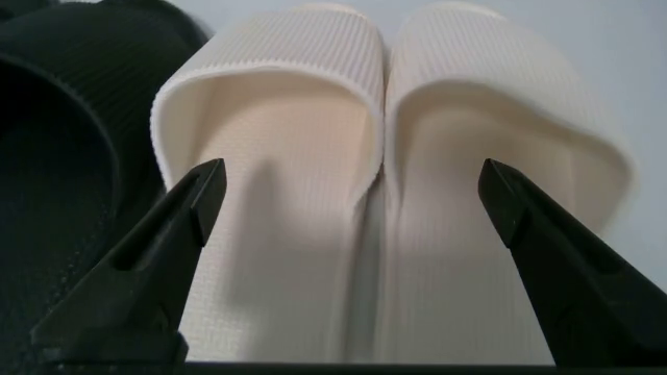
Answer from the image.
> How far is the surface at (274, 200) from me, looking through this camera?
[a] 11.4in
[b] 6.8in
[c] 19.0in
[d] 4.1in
b
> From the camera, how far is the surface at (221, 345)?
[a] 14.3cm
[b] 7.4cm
a
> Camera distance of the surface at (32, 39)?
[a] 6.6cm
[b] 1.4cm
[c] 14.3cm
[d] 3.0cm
c
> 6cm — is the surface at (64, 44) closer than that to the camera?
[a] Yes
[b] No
b
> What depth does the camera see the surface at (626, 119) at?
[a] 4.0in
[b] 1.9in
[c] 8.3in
c
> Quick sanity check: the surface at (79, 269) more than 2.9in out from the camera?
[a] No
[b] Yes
b
